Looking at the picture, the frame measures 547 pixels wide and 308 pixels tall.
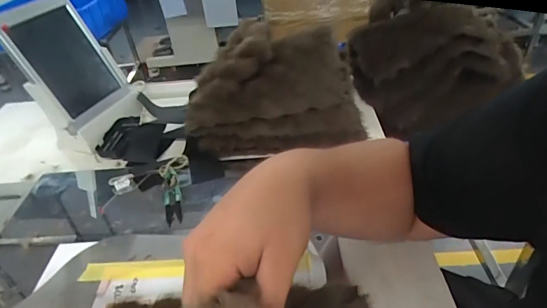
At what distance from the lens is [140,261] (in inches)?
17.99

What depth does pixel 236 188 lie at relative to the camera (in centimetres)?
28.0

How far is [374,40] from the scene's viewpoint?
688 mm

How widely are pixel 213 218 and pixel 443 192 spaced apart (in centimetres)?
25.7

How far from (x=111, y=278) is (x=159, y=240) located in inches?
2.81

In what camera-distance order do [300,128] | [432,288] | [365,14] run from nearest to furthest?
[432,288] → [300,128] → [365,14]

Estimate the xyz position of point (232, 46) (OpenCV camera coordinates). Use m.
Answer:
(-0.064, -0.170, 0.596)

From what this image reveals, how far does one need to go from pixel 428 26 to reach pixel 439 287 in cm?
45.6

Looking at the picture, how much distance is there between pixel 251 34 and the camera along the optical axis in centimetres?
57.2

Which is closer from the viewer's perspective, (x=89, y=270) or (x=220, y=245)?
(x=220, y=245)

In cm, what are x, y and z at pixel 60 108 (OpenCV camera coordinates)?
(-35.6, -7.6, 62.8)

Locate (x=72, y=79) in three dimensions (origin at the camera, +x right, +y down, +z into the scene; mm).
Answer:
(-377, -140, 706)

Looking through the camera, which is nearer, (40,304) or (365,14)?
(40,304)

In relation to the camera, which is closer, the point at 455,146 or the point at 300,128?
the point at 455,146

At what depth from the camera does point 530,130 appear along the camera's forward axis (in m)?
0.368

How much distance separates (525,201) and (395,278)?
158 millimetres

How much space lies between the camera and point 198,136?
2.019 ft

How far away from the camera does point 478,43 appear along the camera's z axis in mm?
626

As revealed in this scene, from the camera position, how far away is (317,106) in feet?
1.941

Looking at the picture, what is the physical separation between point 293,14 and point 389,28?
1.080m

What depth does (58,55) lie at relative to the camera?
68.7cm

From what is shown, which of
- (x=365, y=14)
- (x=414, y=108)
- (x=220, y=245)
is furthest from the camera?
(x=365, y=14)

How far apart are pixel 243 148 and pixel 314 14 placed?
3.892 feet
